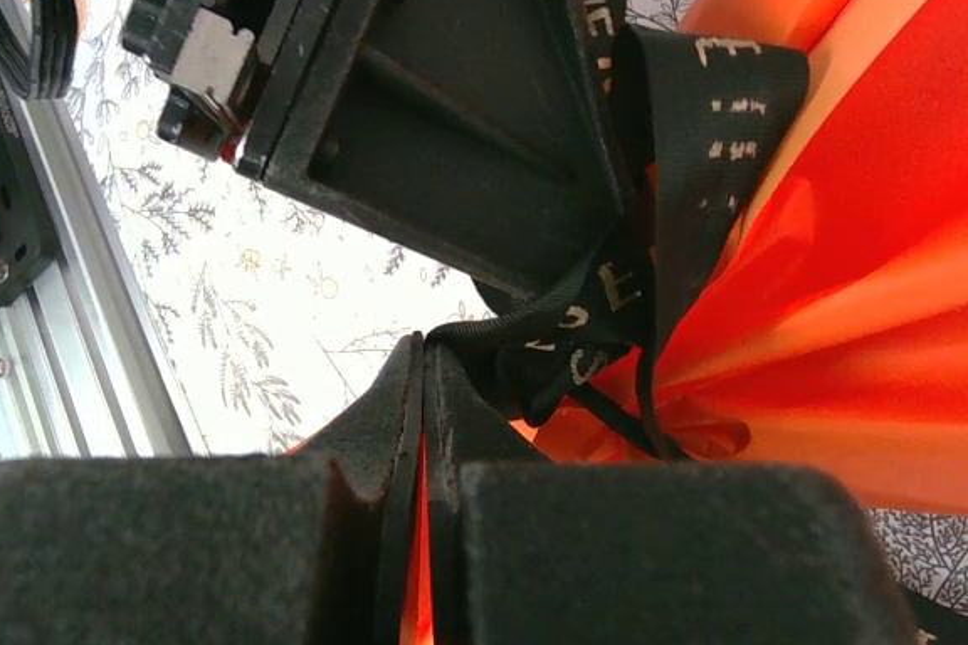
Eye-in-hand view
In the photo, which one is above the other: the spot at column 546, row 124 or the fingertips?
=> the spot at column 546, row 124
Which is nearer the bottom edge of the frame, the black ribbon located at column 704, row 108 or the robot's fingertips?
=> the robot's fingertips
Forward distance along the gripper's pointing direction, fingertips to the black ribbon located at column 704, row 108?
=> 0.8 centimetres
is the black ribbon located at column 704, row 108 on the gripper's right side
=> yes
